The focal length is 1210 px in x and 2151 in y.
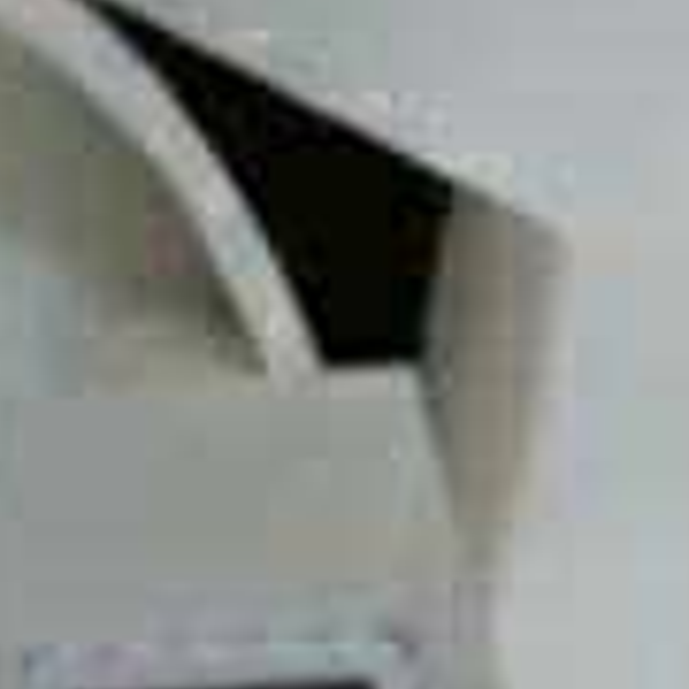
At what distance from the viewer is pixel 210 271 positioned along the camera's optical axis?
0.373 ft

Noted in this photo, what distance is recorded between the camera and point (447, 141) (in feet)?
0.347

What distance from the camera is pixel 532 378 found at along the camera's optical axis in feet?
0.362

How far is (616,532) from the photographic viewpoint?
11.3 centimetres

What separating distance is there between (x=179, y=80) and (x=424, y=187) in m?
0.028

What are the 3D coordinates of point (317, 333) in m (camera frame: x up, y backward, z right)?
(0.001, -0.133, -0.003)

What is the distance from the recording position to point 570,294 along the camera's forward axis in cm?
11.0

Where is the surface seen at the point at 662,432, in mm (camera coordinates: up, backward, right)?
(-4, -113, 28)

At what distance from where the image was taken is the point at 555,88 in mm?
108

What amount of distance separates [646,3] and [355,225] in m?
0.035

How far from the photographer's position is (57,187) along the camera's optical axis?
113 millimetres

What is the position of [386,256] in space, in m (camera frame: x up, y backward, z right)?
(0.005, -0.134, 0.004)

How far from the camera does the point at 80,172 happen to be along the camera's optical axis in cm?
11.2

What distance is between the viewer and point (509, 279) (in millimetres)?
117
